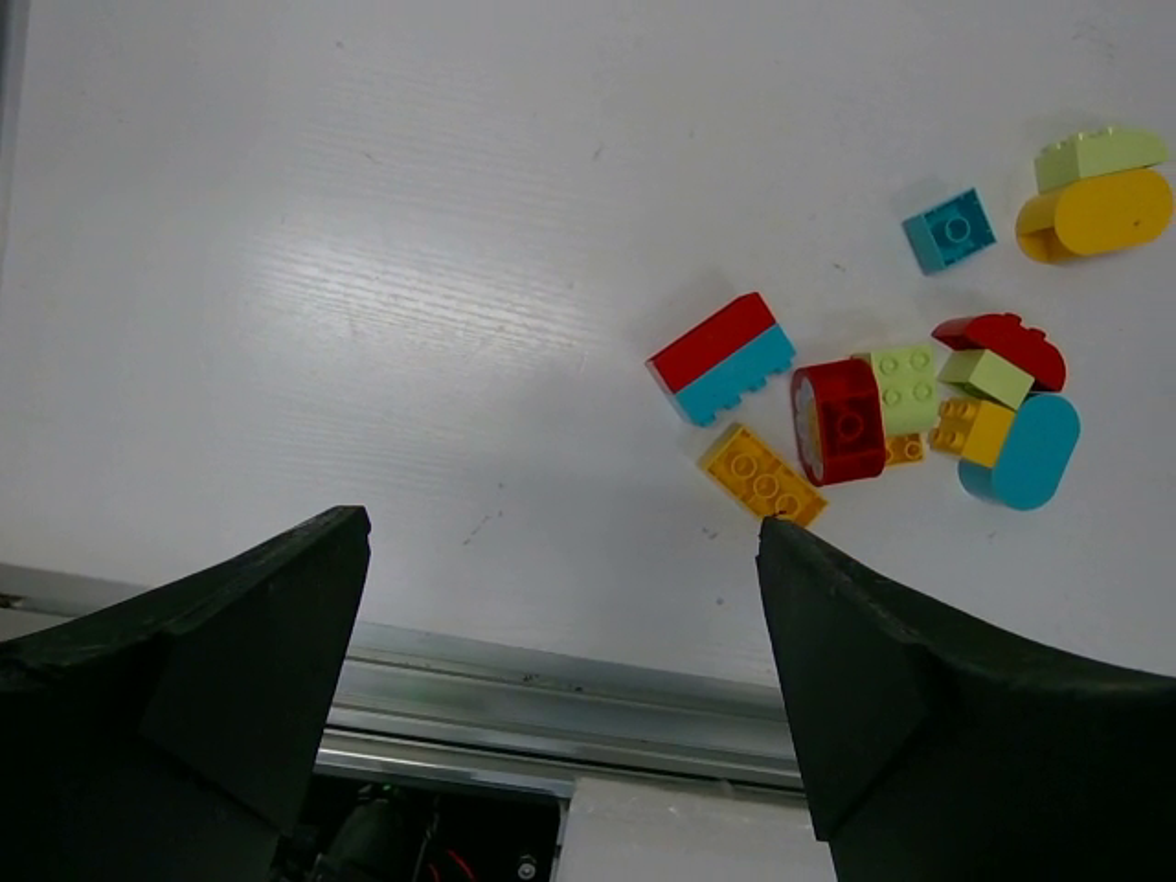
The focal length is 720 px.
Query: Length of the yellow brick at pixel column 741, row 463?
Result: Approximately 6.6 centimetres
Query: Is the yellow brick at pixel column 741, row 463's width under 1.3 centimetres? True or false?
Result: False
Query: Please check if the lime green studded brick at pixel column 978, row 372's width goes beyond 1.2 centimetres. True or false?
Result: True
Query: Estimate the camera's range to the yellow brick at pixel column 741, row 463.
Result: Approximately 38.2 centimetres
